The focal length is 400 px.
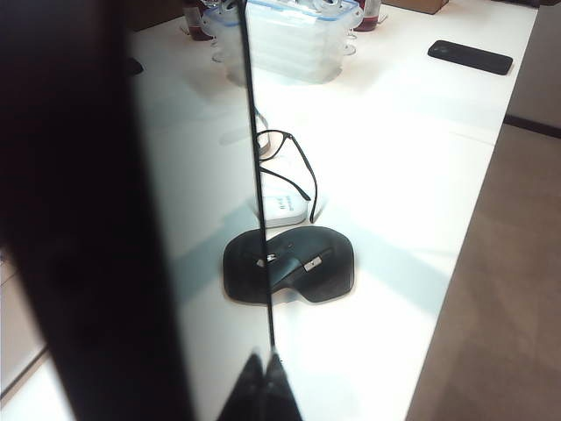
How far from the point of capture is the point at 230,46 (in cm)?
73.9

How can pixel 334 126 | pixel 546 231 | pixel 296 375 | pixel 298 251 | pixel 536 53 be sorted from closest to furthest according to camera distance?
pixel 296 375 < pixel 298 251 < pixel 334 126 < pixel 546 231 < pixel 536 53

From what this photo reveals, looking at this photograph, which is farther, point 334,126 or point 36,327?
point 334,126

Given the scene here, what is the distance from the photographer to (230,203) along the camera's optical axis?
1.537 feet

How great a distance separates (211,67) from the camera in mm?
738

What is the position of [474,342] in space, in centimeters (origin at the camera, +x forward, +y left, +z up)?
(116.7, -54.4, -38.1)

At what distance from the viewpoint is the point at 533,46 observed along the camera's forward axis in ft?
6.03

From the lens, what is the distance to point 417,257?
1.433ft

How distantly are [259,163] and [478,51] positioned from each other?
63.2cm

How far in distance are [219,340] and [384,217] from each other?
0.25m

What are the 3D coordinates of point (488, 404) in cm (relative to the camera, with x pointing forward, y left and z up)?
(104.2, -52.3, -50.4)

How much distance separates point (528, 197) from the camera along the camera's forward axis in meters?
1.67

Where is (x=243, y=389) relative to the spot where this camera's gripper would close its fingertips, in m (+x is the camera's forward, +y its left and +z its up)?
(-0.014, 0.000, 0.002)

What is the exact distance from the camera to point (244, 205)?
46.5 cm

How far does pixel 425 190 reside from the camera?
523 mm

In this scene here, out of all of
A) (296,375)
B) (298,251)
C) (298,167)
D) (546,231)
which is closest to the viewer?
(296,375)

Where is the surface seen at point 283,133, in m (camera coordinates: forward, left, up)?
(0.603, 0.007, 0.118)

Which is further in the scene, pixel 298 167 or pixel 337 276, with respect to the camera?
pixel 298 167

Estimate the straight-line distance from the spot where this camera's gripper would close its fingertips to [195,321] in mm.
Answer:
275

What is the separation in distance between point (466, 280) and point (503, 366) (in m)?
0.29

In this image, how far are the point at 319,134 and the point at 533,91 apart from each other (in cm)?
184.2

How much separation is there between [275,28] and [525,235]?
1283 mm

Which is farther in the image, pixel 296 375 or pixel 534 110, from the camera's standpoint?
pixel 534 110

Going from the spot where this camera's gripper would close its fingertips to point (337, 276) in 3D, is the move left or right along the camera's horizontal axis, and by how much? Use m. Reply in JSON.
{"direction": "right", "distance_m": 0.058}

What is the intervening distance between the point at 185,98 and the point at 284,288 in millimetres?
413

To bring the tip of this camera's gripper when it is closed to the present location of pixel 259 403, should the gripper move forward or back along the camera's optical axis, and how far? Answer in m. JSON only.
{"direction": "back", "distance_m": 0.019}

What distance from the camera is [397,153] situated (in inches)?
22.97
